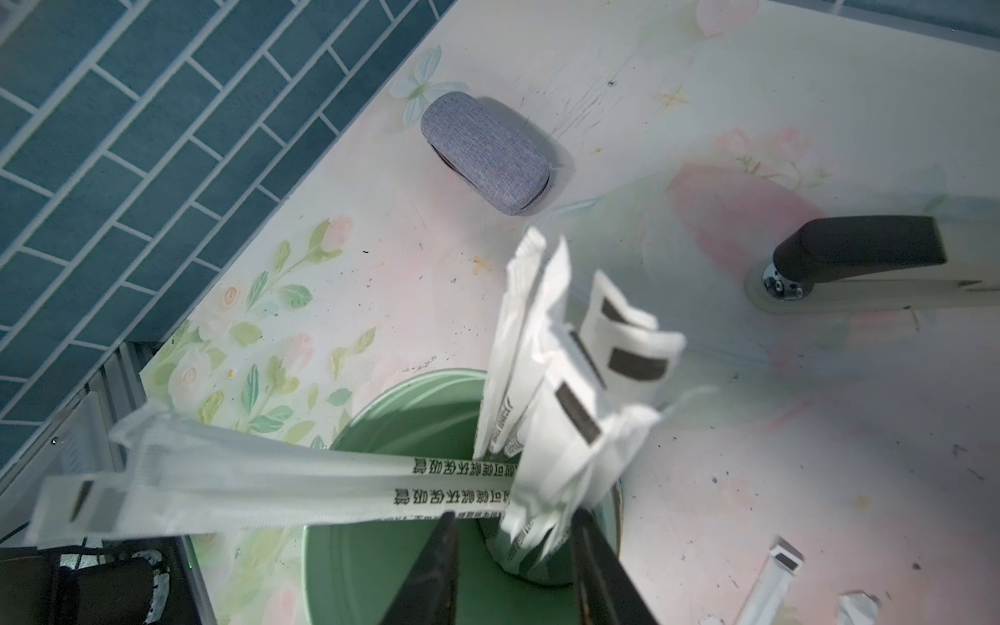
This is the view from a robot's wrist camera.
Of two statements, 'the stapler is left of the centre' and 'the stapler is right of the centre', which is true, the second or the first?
the second
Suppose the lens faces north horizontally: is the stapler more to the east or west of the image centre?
east
